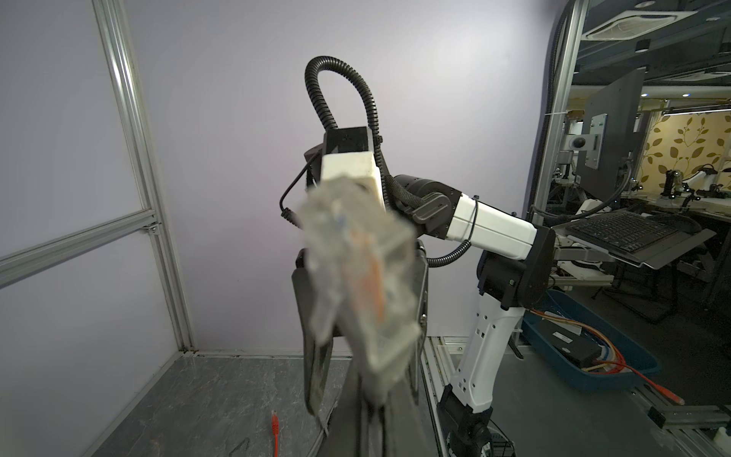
Find out if pixel <613, 157> is farther than 100 centimeters from the camera
no

Quick one: depth of pixel <454, 433>?
6.1 centimeters

Camera-to-pixel <313, 423> range?
8.2 centimeters

Is pixel <598, 189> located more distant from the camera compared to pixel <255, 327>?
no

What's the distance from my viewpoint to pixel <537, 60>?
61.4 centimeters

Please tell me the depth of pixel <179, 319> as seen from the camera.
77.4 centimeters

Straight-line distance, pixel <613, 157> to pixel <537, 60>?
27.2 centimeters

